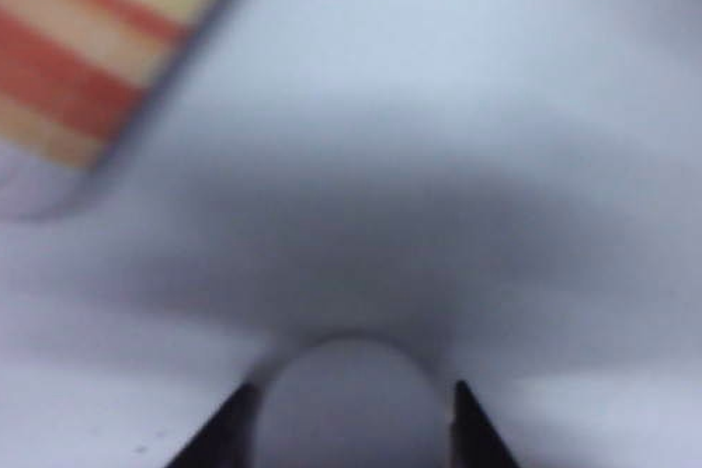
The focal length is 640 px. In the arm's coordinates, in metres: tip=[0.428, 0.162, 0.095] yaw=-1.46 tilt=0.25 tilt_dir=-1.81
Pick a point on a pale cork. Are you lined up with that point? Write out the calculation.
Pale cork: pixel (350, 404)
Spot straight below the gripper: (359, 391)
Offset right in the image ≈ -0.001 m
Offset up in the image ≈ 0.006 m (measured parallel to the ground, though from here the point appears below the landing spot)
Image right, in the arm's axes = (cos(yaw), sin(yaw)) = (cos(-1.46), sin(-1.46)) = (0.111, -0.994)
Image up, in the arm's axes = (-sin(yaw), cos(yaw)) = (0.994, 0.111)
Move = offset right × image right + offset up × image up = -0.001 × (0.111, -0.994) + 0.006 × (0.994, 0.111) = (0.006, 0.002) m
Goal = tip + move = (0.428, 0.162) + (0.006, 0.002) = (0.434, 0.164) m
Length of the move = √(0.006² + 0.002²) = 0.006 m
Lined up (within 0.02 m)? 0.006 < 0.02, so yes
